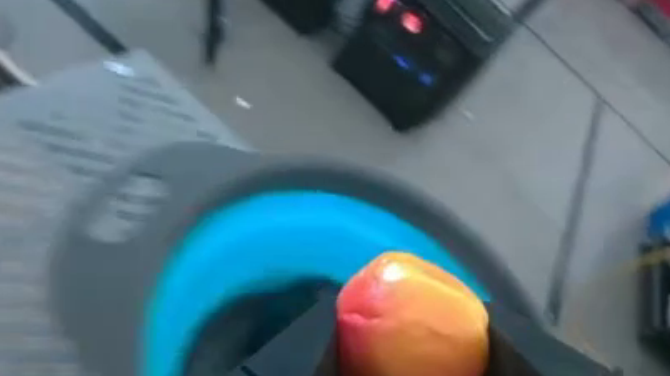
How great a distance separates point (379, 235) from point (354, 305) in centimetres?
17.1

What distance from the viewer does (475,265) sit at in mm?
267

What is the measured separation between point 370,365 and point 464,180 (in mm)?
2501

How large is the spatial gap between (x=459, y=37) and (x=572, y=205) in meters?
1.30

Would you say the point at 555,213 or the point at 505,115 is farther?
the point at 505,115

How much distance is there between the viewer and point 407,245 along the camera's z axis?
0.872 ft

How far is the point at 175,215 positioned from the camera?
7.43 inches

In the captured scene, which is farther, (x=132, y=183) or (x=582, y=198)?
(x=582, y=198)

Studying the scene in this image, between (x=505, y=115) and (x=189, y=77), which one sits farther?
(x=505, y=115)

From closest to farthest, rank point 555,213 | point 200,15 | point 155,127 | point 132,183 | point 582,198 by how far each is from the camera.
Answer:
point 132,183
point 155,127
point 200,15
point 555,213
point 582,198

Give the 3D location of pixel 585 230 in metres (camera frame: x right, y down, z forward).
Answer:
(1.365, 0.231, 2.844)

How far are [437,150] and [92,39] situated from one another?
1486mm

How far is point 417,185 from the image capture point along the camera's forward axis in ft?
7.50

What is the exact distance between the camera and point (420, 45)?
229.4cm

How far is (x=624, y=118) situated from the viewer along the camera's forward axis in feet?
13.96

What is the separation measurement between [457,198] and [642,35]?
415.4 centimetres

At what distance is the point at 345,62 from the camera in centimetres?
246.7

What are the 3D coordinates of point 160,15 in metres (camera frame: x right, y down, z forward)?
(-0.644, -0.638, 2.102)

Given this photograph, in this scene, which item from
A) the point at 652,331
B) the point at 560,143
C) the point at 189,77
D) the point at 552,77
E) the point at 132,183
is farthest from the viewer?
the point at 552,77

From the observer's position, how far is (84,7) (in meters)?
1.92

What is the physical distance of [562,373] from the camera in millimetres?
69

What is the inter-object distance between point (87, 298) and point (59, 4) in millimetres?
2006

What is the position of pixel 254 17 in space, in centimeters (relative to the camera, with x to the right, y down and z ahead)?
(-34.4, -73.4, 242.1)
